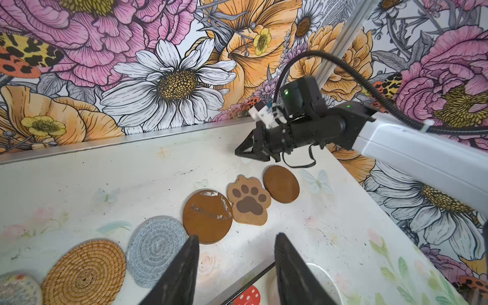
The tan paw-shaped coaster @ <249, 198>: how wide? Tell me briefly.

Around 114 millimetres, I'd say.

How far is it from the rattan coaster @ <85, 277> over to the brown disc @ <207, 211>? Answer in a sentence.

It comes to 214 millimetres.

